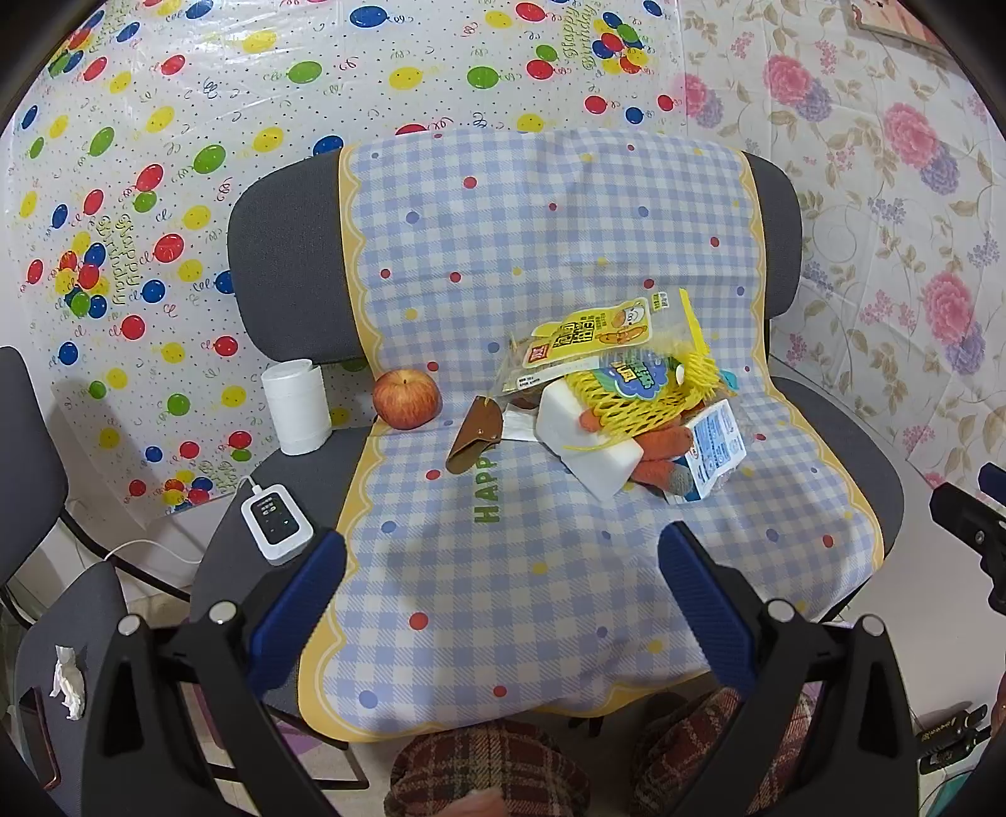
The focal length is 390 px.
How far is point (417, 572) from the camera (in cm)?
31.1
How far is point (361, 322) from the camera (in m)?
0.449
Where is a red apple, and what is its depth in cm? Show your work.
Location: (407, 395)
Edges: (374, 408), (438, 387)
Span in the image = sqrt((438 - 374)^2 + (408 - 387)^2) = 67 px
Physical span: about 8.2 cm
Distance from the camera = focal length * physical span / span in the image = 390 * 8.2 / 67 = 47.7 cm
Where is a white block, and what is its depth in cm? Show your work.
Location: (602, 469)
Edges: (540, 403), (627, 479)
Span in the image = sqrt((627 - 540)^2 + (479 - 403)^2) = 116 px
Physical span: about 10.5 cm
Distance from the camera = focal length * physical span / span in the image = 390 * 10.5 / 116 = 35.3 cm
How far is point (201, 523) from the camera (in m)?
0.656
